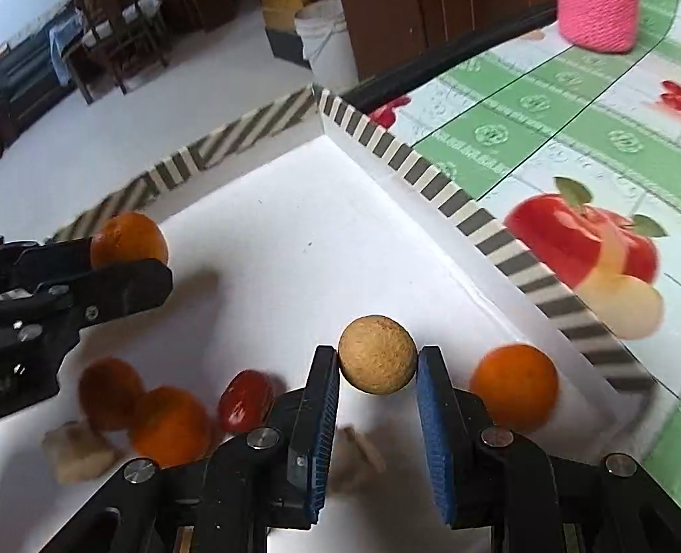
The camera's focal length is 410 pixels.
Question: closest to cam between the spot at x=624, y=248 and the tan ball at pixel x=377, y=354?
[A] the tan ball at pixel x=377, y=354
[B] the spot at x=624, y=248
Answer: [A] the tan ball at pixel x=377, y=354

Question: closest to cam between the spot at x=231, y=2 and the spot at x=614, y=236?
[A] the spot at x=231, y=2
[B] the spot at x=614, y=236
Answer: [B] the spot at x=614, y=236

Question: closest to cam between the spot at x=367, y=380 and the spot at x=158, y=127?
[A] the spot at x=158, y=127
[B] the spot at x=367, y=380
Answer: [B] the spot at x=367, y=380

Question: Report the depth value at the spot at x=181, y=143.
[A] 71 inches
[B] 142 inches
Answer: [A] 71 inches

